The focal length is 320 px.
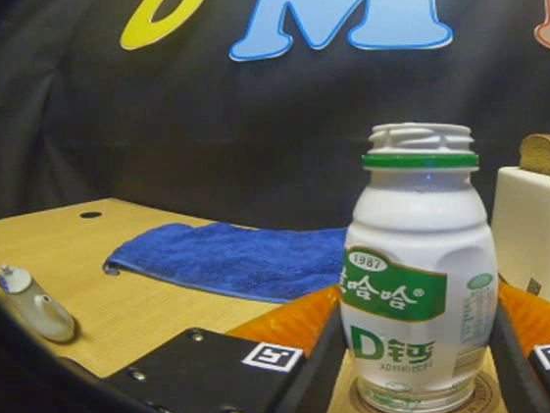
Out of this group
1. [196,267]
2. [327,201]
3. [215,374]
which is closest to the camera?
[215,374]

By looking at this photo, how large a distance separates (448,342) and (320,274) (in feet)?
0.83

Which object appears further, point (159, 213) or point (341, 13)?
point (159, 213)

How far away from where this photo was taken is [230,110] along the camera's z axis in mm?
572

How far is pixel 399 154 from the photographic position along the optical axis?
9.1 centimetres

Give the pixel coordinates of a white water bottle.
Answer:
(418, 271)

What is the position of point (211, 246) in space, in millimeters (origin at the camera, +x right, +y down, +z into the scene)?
(-90, 61, 436)

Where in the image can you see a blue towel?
[229,258]

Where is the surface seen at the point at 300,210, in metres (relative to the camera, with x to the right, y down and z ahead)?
(0.044, 0.007, 0.554)

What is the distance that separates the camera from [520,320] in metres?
0.08

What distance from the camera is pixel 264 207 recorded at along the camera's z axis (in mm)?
586

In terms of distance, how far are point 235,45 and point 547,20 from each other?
0.56m

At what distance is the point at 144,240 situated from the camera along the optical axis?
0.46 meters

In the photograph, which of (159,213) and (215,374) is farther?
(159,213)

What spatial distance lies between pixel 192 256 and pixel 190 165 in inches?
11.71

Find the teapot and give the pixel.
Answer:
(34, 306)

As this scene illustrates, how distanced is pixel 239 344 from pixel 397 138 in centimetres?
8.8

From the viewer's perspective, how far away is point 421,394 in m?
0.10

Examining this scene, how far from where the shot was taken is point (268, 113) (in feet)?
1.77

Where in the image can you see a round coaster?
(490,401)

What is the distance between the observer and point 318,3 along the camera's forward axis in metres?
0.46
